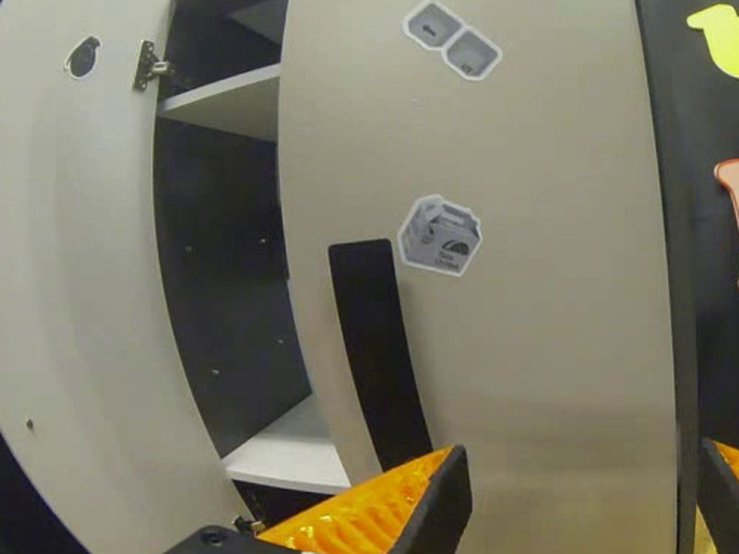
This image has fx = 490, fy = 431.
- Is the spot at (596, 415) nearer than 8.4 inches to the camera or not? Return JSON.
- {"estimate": false}
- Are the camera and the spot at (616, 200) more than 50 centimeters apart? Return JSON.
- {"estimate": false}
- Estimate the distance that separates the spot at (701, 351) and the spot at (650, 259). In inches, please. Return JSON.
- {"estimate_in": 22.5}
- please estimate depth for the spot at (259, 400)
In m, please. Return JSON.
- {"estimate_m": 0.574}
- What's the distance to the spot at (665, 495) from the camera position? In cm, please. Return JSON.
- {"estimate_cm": 28.8}
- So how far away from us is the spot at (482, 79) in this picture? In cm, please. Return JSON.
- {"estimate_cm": 27.2}
